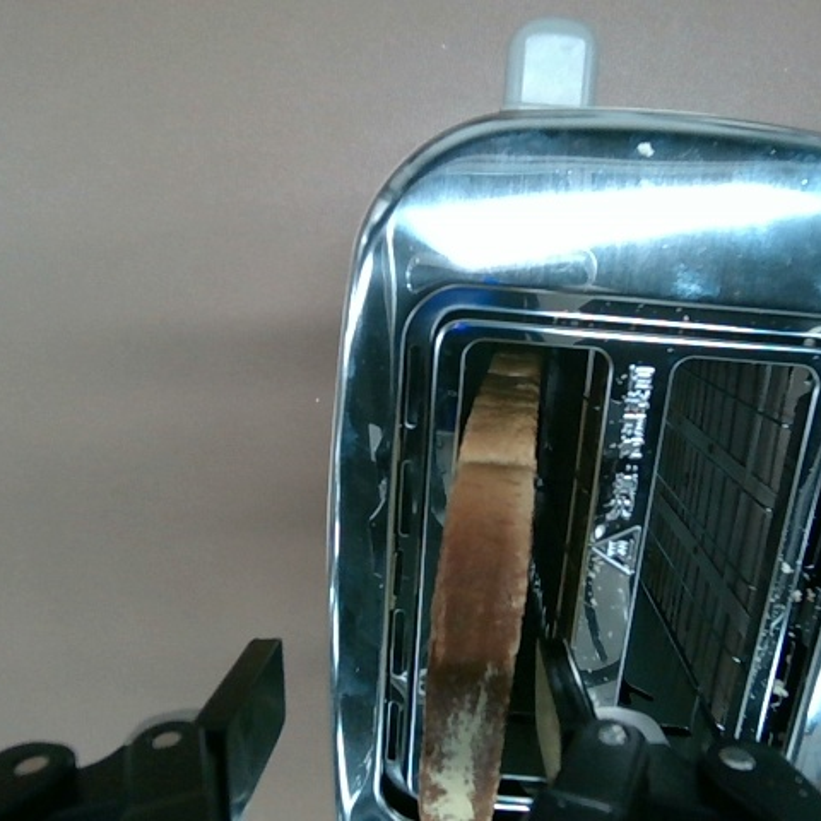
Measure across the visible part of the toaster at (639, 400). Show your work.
Real size ≈ 15.9 cm
Endpoints: (617, 709), (660, 113)
Size in the image = √((660 − 617)² + (709 − 113)²) = 598 px
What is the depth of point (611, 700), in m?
0.19
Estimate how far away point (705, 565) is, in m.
0.21
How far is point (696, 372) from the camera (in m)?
0.19
